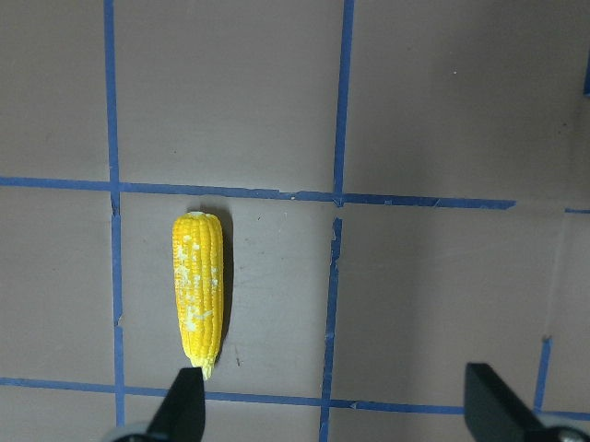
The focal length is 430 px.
what depth is the surface at x=206, y=368 at
Use metres.
Answer: 0.465 metres.
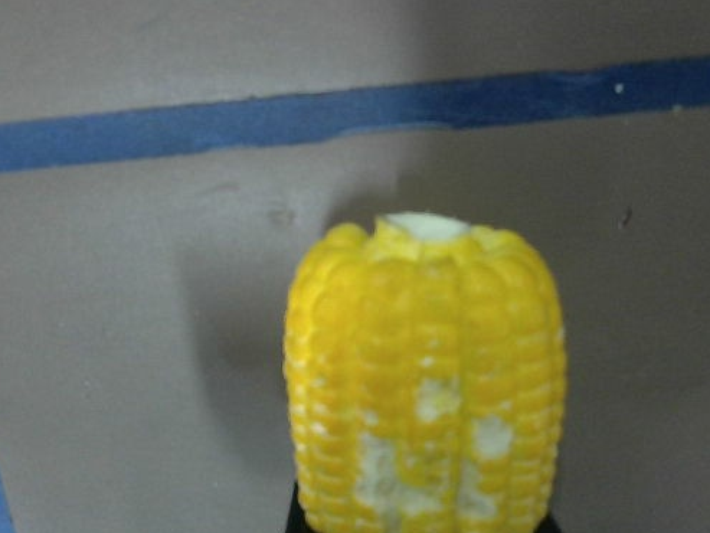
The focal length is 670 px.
what depth is the surface at x=92, y=252 at
Use metres.
Answer: 0.148 metres.
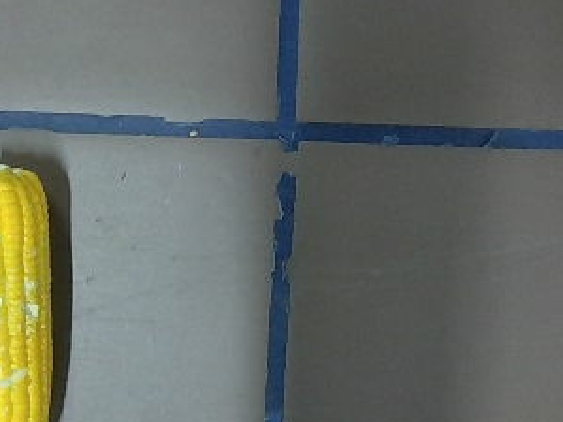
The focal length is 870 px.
what depth is the surface at x=177, y=174 at
Use metres.
Answer: 0.403 metres.
